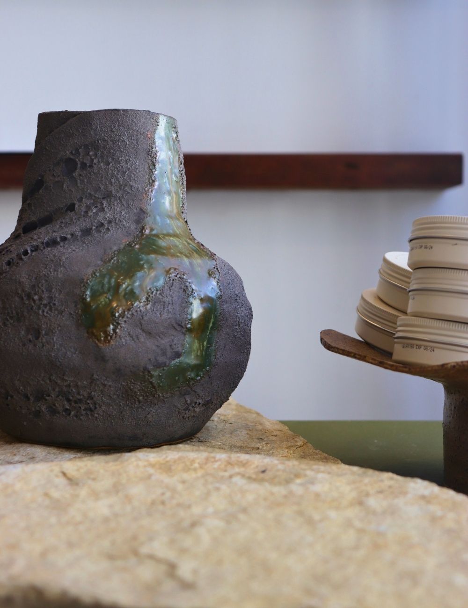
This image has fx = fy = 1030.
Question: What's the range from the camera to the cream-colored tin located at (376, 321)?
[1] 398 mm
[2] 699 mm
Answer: 2

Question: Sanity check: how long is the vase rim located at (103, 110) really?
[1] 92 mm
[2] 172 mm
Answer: 1

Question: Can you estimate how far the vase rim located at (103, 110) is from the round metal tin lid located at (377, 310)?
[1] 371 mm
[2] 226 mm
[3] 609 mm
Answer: 2

